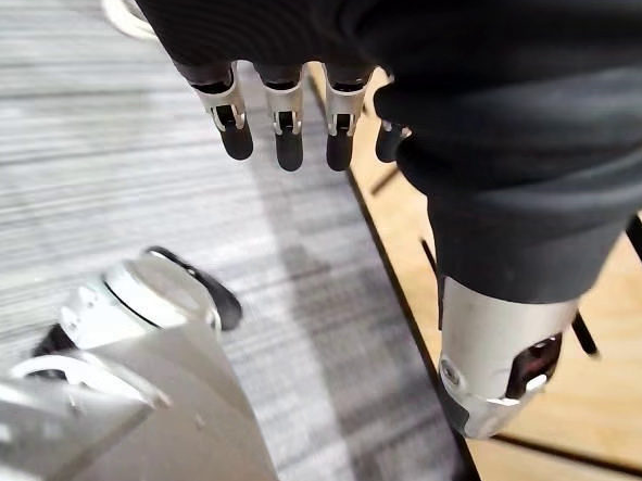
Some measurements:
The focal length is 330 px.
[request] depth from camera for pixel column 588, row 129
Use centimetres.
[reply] It's 4.1 cm away.
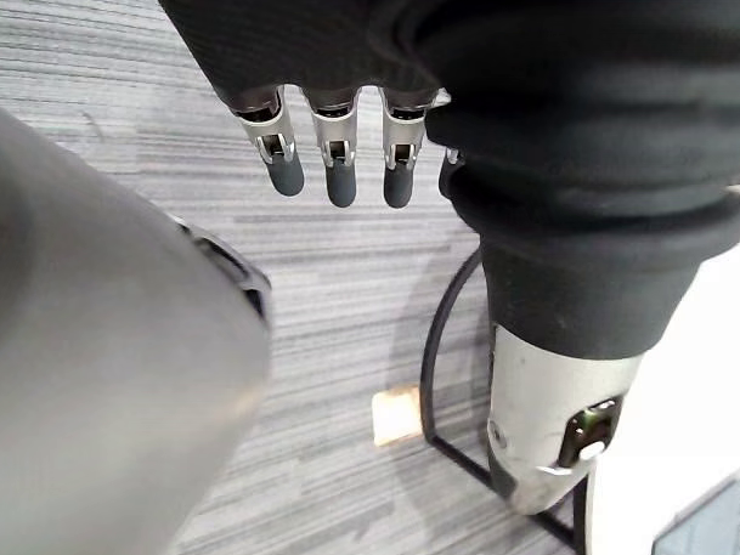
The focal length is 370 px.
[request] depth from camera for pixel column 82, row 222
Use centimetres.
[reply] It's 12.9 cm away.
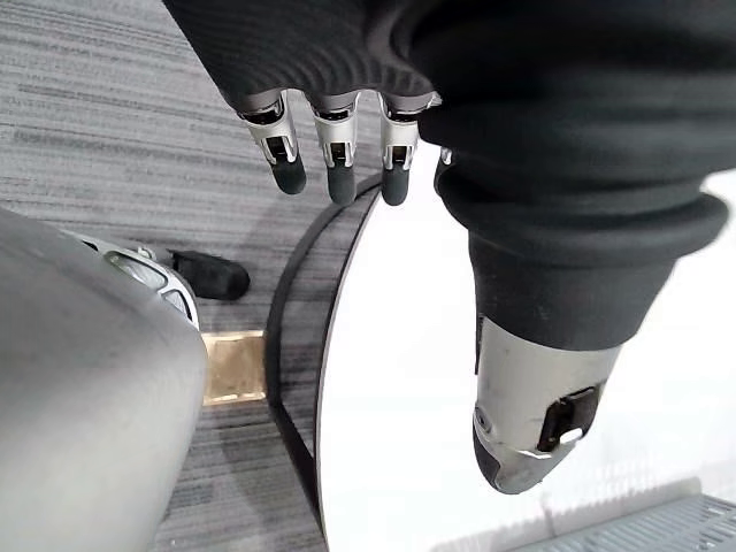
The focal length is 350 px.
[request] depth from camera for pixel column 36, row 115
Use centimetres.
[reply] It's 48.0 cm away.
